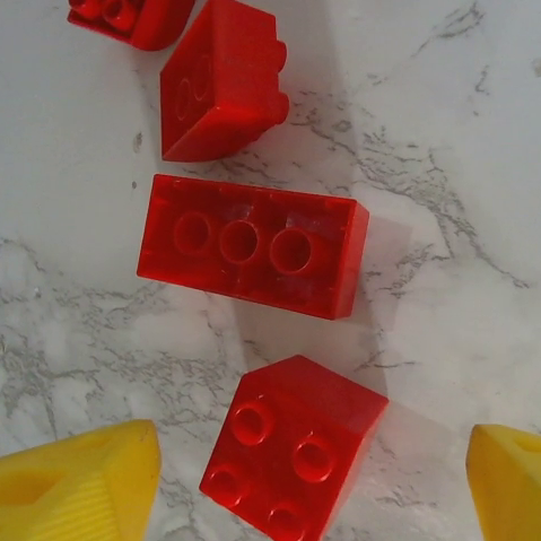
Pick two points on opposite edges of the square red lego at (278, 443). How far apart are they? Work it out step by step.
Actual size ~ 3.0 cm
Opposite edges: (226, 418), (349, 478)
Apparent size = sqrt((349 - 226)**2 + (478 - 418)**2) = 137 px
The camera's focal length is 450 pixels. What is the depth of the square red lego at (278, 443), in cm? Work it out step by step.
Distance from the camera = focal length * actual size / apparent size = 450 * 3.0 / 137 = 9.9 cm
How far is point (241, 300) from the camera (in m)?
0.148
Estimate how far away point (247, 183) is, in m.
0.149
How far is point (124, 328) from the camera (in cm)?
16.3
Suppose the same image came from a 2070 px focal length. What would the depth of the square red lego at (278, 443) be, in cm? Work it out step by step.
Distance from the camera = focal length * actual size / apparent size = 2070 * 3.0 / 137 = 45.3 cm
